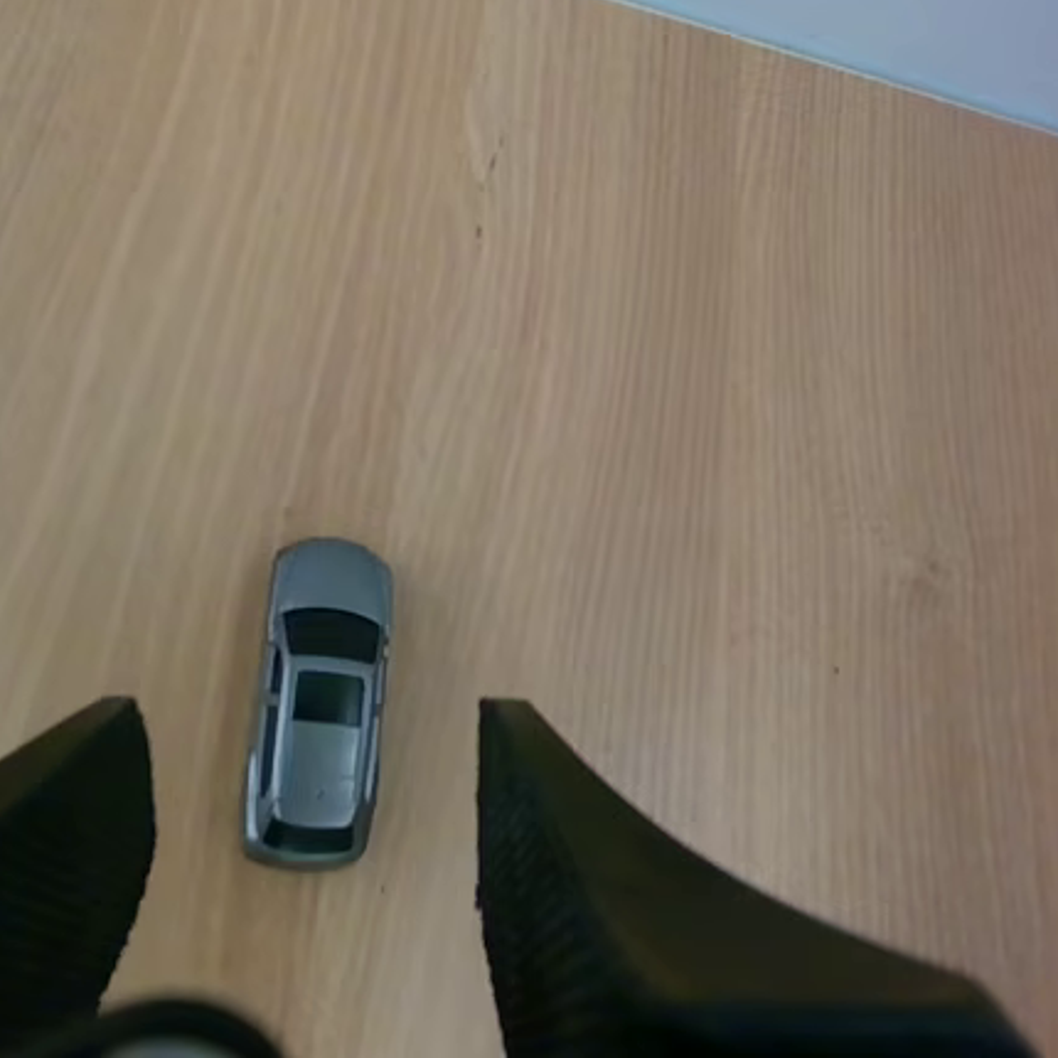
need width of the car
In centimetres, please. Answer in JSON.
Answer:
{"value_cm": 2.5}
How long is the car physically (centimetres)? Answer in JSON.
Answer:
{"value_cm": 6.7}
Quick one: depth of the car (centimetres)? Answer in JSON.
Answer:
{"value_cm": 18.8}
